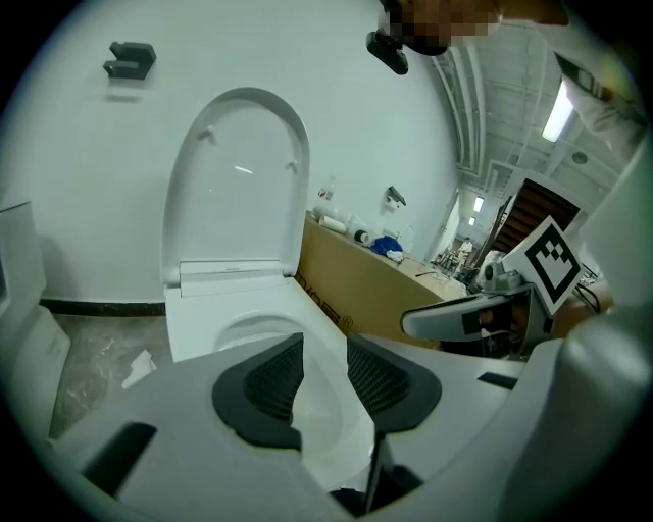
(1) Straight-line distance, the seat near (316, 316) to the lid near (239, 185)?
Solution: About 40.4 centimetres
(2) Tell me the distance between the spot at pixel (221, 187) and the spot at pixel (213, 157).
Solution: About 7.6 centimetres
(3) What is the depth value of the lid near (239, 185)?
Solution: About 35.1 centimetres
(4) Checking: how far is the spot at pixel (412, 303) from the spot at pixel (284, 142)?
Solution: About 54.8 centimetres
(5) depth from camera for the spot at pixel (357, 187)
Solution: About 95.1 centimetres
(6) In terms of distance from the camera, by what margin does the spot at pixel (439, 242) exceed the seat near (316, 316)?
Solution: About 275.5 centimetres
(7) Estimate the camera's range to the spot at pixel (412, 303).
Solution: About 29.4 centimetres
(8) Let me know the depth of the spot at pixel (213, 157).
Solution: About 28.1 centimetres
